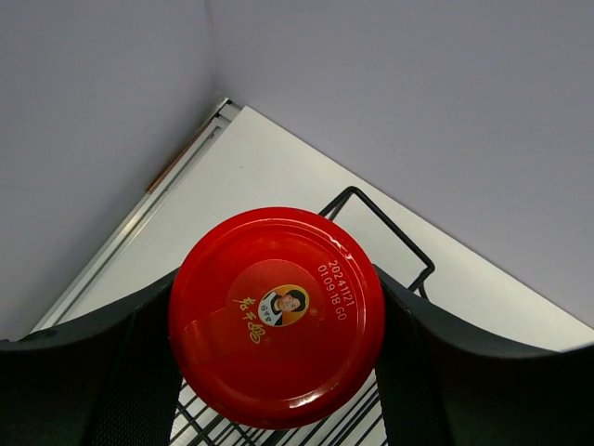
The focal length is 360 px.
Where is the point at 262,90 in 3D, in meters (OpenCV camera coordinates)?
(-0.046, -0.186, 0.501)

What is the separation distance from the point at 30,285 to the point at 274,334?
1.463 feet

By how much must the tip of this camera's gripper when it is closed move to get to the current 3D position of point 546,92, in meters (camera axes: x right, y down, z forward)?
(0.199, -0.120, 0.128)

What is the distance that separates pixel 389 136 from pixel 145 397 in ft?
1.289

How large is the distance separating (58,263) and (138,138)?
7.25 inches

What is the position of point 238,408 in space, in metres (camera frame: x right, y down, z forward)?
(-0.016, 0.051, 0.100)

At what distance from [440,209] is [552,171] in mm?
164

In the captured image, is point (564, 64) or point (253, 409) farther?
point (564, 64)

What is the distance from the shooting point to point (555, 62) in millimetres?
256

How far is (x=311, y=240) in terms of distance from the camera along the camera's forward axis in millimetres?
107

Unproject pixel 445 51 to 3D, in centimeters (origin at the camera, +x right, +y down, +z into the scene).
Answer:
(12.4, -14.4, 29.8)

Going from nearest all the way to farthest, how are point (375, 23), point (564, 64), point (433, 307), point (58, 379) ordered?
point (58, 379) → point (433, 307) → point (564, 64) → point (375, 23)

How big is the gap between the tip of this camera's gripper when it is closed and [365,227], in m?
0.384

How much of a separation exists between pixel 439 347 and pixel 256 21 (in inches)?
16.38

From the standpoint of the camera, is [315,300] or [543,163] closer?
[315,300]

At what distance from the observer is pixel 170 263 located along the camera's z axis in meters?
0.475

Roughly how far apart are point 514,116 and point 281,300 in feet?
0.999

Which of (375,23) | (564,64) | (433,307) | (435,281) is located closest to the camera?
(433,307)

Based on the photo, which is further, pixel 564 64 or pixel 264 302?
pixel 564 64

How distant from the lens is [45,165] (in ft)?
1.133

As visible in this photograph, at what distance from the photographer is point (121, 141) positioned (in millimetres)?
425

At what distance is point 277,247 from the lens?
10.6 centimetres

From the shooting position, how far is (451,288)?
506 millimetres

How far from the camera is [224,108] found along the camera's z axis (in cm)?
56.3

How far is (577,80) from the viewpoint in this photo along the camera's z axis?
0.258 m

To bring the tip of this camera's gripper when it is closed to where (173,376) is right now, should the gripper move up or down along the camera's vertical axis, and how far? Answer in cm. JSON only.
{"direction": "down", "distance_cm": 3.1}

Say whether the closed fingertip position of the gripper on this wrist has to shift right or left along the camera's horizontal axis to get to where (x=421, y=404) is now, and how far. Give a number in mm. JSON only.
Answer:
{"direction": "right", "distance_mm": 34}
